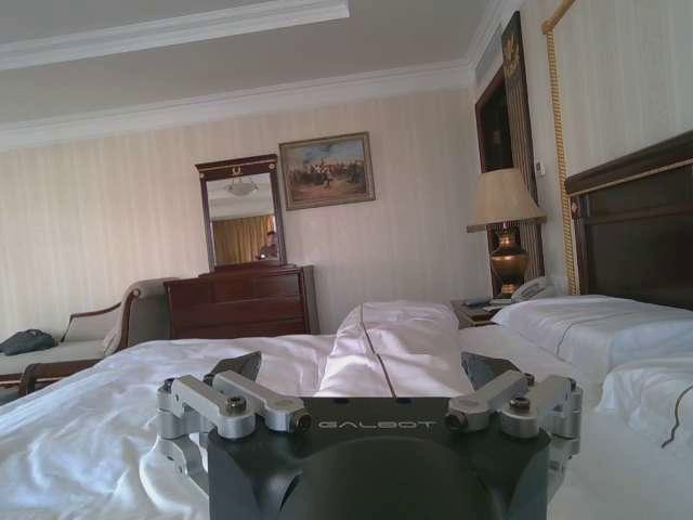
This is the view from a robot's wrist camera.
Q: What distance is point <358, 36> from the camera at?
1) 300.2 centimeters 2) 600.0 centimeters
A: 1) 300.2 centimeters
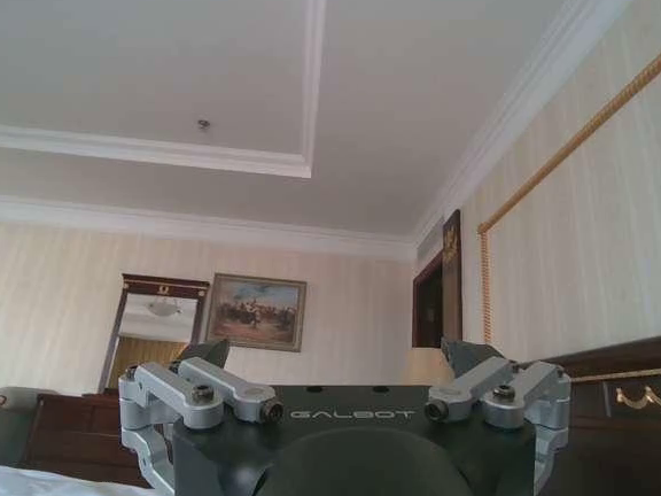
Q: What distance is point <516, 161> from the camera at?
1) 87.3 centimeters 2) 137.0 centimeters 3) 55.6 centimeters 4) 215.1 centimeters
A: 4) 215.1 centimeters
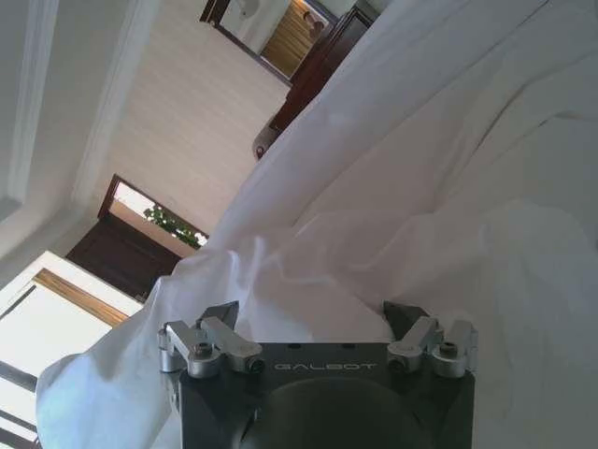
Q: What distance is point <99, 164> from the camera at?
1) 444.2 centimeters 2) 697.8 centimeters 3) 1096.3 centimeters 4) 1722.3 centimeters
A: 1) 444.2 centimeters
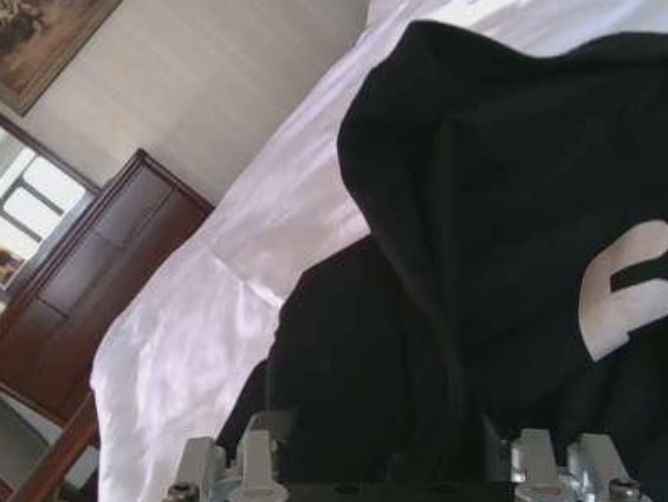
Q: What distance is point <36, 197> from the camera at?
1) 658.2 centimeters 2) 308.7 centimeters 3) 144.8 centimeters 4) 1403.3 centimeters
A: 2) 308.7 centimeters
